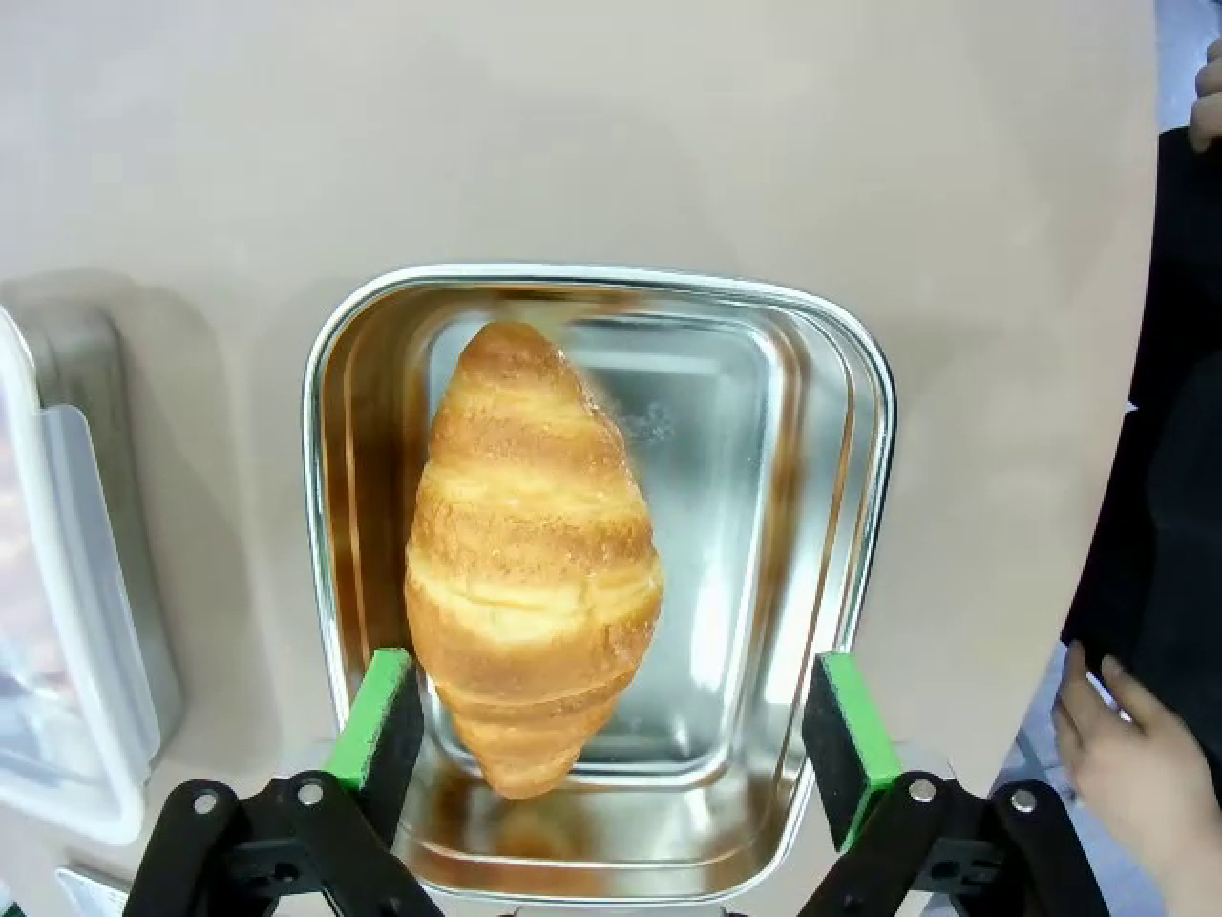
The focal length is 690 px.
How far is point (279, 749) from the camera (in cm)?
23.3
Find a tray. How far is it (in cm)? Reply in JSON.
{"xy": [749, 392], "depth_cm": 19.2}
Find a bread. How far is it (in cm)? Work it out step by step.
Location: (531, 558)
Edges: (407, 560), (659, 560)
Size in the image = 659 - 407 = 252 px
True size ≈ 6.3 cm
Distance from the camera = focal length × true size / size in the image = 690 × 6.3 / 252 = 17.2 cm
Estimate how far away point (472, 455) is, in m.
0.160
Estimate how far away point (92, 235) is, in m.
0.173
